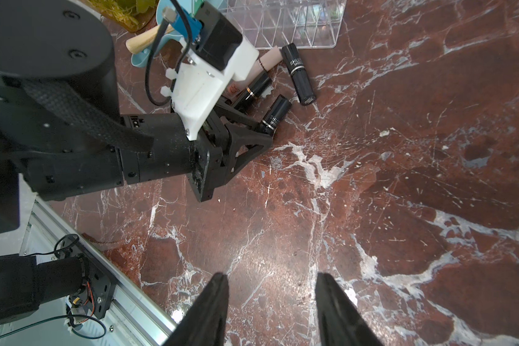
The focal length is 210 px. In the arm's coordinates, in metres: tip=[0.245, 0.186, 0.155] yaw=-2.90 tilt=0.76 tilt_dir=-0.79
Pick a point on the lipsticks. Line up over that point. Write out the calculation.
Lipsticks: pixel (298, 73)
Where the gripper would land: (331, 234)
Offset right in the image ~ -0.029 m
Offset up in the image ~ 0.175 m
Image right, in the arm's axes = (cos(yaw), sin(yaw)) = (cos(-2.90), sin(-2.90)) = (-0.971, -0.239)
Image up, in the arm's axes = (-sin(yaw), cos(yaw)) = (0.239, -0.971)
Move = offset right * image right + offset up * image up = -0.029 * (-0.971, -0.239) + 0.175 * (0.239, -0.971) = (0.070, -0.163) m
Target = tip + move = (0.245, 0.186) + (0.070, -0.163) = (0.315, 0.023) m
Length of the move = sqrt(0.070**2 + (-0.163)**2) = 0.177 m
Lined up before the move (within 0.02 m)? 0.177 >= 0.02, so no
